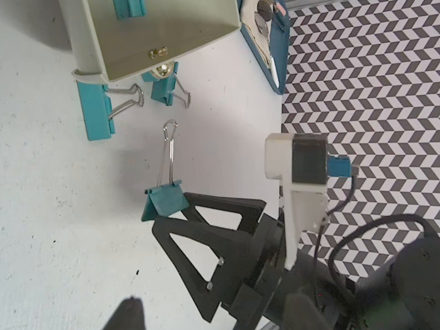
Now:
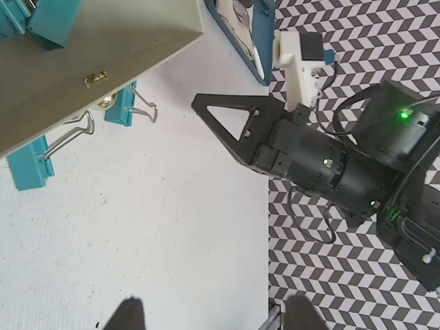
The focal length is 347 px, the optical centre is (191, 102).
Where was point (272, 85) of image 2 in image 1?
[285, 96]
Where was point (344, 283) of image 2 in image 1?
hidden
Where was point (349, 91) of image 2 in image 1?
[357, 104]
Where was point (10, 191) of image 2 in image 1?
[83, 140]
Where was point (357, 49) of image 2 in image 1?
[365, 66]
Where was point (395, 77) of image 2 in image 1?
[401, 93]
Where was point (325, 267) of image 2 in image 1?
hidden
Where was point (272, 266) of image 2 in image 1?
hidden
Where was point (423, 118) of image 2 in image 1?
moved
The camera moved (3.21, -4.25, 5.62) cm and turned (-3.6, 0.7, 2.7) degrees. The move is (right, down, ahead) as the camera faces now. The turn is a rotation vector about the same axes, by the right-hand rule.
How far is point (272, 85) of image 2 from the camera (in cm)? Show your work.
Match in image 1: (285, 96)
Lens distortion: small
Corrected for the turn = (285, 96) rotated by (3.6, -0.7, -2.7) degrees = (280, 70)
Shift in y = 70 - 85 = -15 px
Pixels from centre = 70 - 102 = -32 px
Depth = (focal length * move down - pixels from centre * move ahead) / shift = (347 * (-4.25) - (-32) * 5.62) / (-15) = (-1474.75 - (-179.84)) / (-15) = -1294.91 / (-15) = 86.3 cm
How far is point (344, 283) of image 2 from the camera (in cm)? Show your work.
Match in image 1: hidden, so can't triangulate
Depth ~ 74.2 cm
